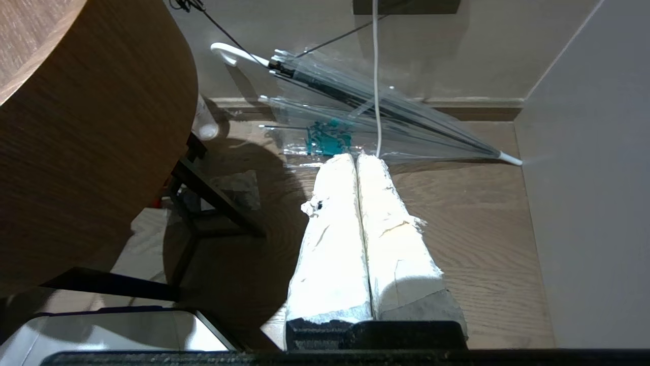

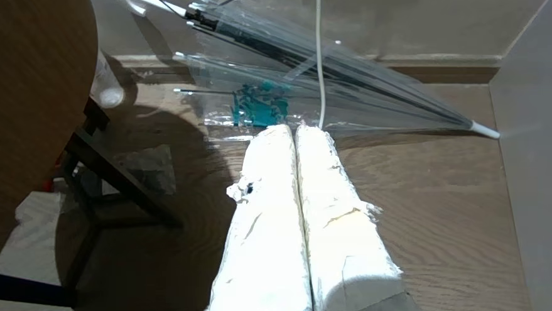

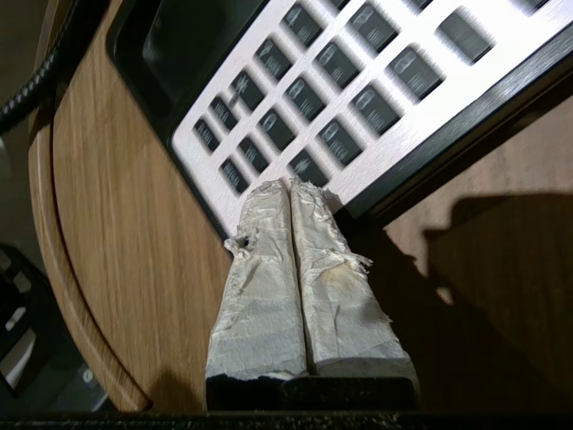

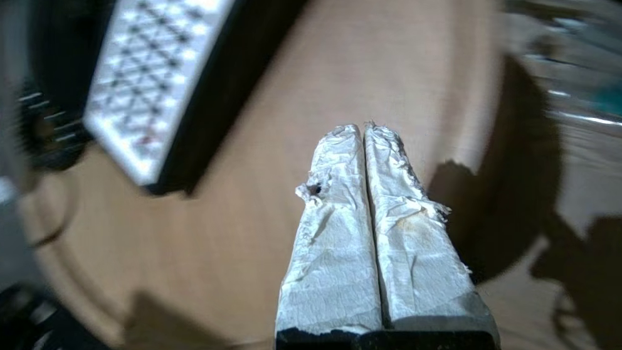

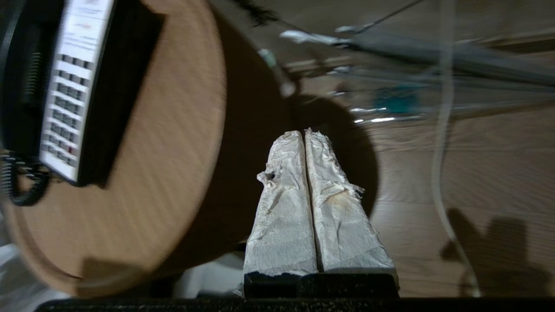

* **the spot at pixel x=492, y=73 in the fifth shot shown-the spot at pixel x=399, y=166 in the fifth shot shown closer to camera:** spot at pixel x=492, y=73 in the fifth shot shown
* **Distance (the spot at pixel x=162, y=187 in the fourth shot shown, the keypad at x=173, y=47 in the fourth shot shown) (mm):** 86
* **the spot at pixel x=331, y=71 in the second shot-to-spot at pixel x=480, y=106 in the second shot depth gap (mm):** 144
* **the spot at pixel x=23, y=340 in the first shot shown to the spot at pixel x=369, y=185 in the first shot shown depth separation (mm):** 365
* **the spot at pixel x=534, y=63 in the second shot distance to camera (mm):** 675
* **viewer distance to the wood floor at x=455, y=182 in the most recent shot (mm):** 680
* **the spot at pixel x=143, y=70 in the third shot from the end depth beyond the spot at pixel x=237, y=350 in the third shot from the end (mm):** 115
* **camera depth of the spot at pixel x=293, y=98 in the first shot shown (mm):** 704
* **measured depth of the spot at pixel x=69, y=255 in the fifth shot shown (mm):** 337
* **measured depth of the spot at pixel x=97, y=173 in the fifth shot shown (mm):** 316
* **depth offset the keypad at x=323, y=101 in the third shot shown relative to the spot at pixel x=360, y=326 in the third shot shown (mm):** 53
